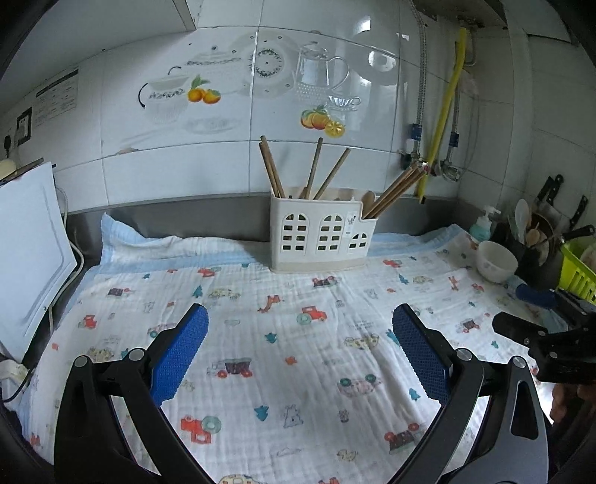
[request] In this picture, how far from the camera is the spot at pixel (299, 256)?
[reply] 403 millimetres
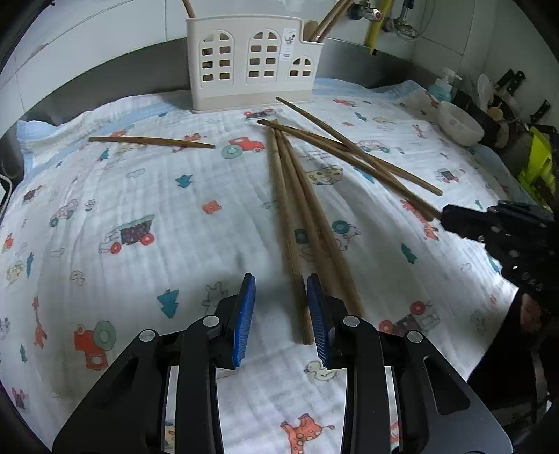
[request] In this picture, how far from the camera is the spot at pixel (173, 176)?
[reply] 179 millimetres
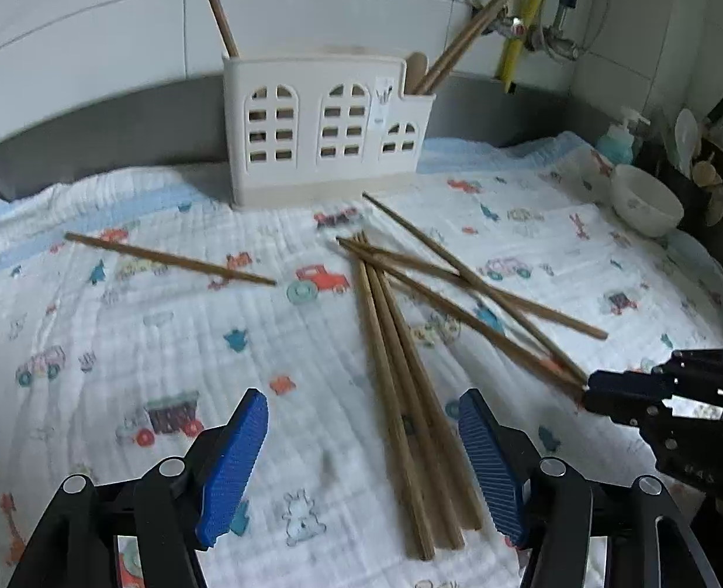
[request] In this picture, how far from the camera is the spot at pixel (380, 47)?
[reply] 373 millimetres
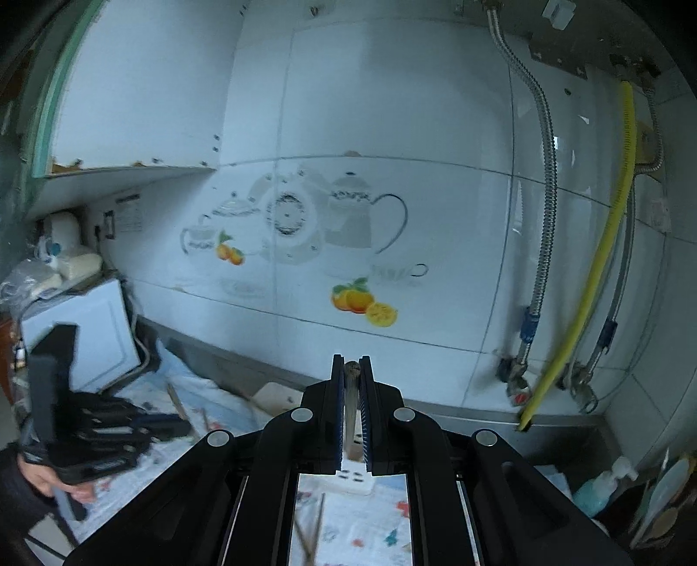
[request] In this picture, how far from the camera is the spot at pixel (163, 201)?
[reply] 449 millimetres
